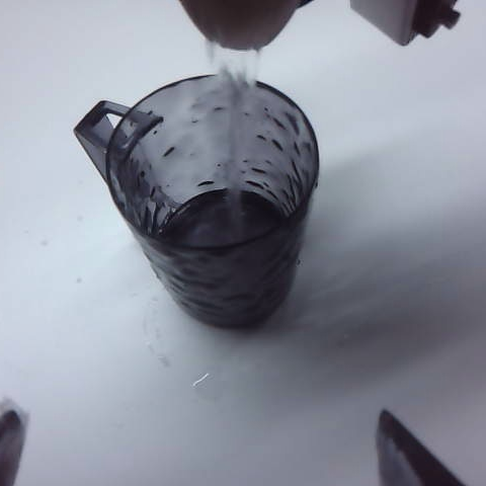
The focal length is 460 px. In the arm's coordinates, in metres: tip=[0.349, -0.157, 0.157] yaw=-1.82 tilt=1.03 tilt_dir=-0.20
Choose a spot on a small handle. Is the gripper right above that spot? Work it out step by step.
Small handle: at (94, 131)
Spot straight below the gripper: (241, 472)
Error right in the image ~ -0.055 m
Error up in the image ~ 0.119 m
Image right, in the arm's axes = (cos(yaw), sin(yaw)) = (cos(-1.82), sin(-1.82)) = (-0.247, -0.969)
Image up, in the arm's axes = (-sin(yaw), cos(yaw)) = (0.969, -0.247)
Move = error right * image right + error up * image up = -0.055 * (-0.247, -0.969) + 0.119 * (0.969, -0.247) = (0.129, 0.024) m
Target = tip + move = (0.349, -0.157) + (0.129, 0.024) = (0.478, -0.133) m
Distance to move = sqrt(0.129**2 + 0.024**2) = 0.131 m
Lined up (within 0.02 m)? 0.131 >= 0.02, so no
